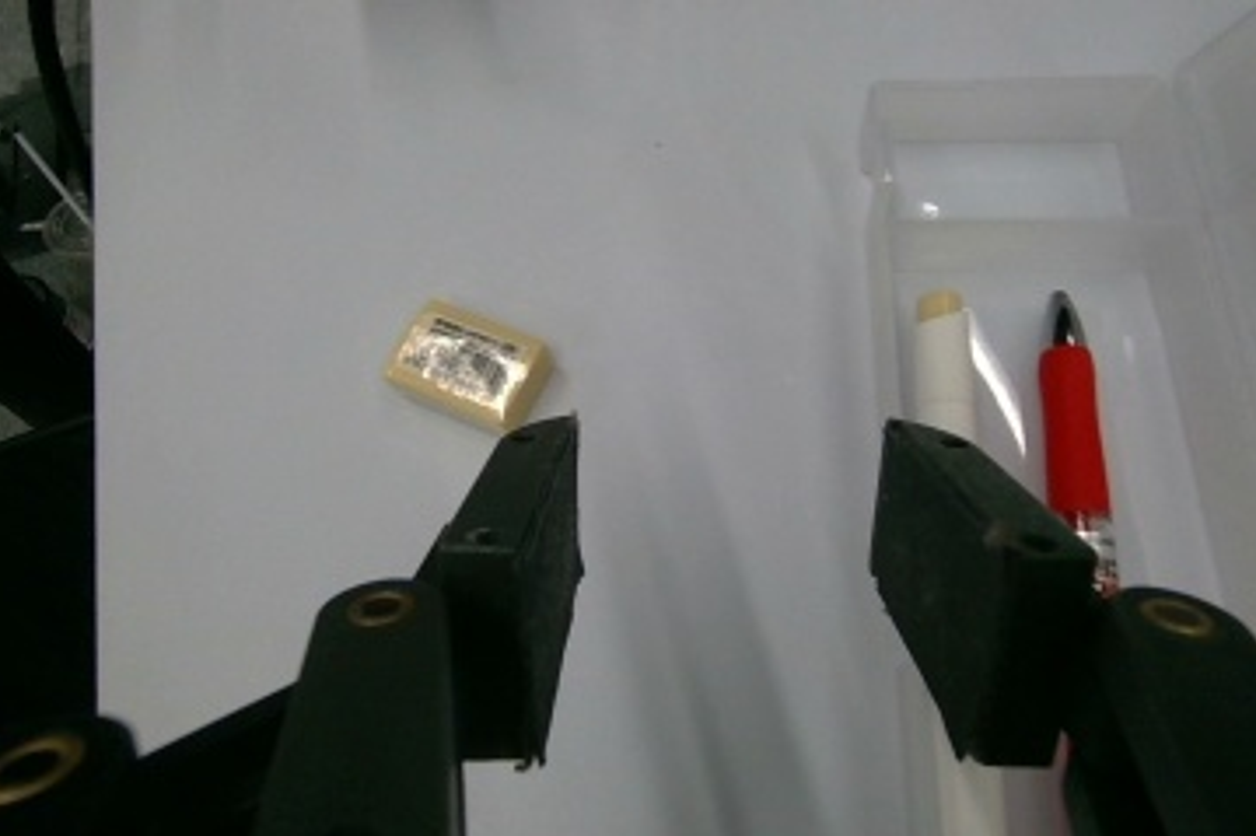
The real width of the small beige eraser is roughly twenty-three millimetres.
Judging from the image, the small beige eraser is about thirty-five millimetres long.
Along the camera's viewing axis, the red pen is one hundred sixty-one millimetres out.
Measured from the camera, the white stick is one hundred sixty-five millimetres away.
